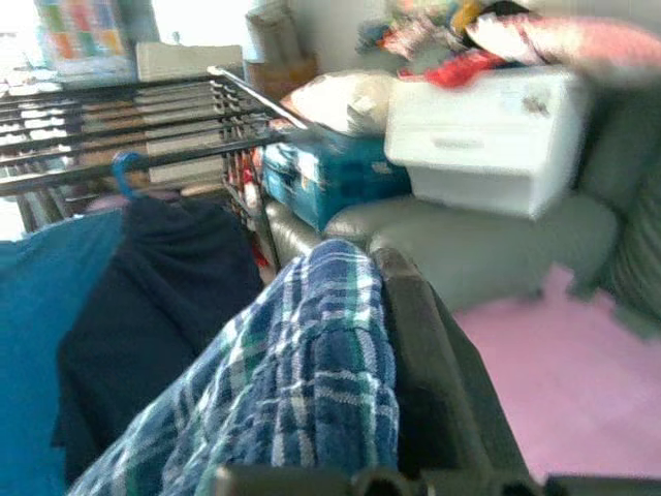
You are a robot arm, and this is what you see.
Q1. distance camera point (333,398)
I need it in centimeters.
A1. 6.4 cm

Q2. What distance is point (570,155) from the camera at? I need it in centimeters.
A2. 96.5 cm

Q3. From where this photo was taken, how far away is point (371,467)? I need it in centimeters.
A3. 6.1 cm

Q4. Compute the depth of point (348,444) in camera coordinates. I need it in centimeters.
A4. 6.4 cm

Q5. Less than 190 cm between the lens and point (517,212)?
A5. yes

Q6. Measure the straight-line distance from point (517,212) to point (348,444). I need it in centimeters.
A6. 93.9 cm

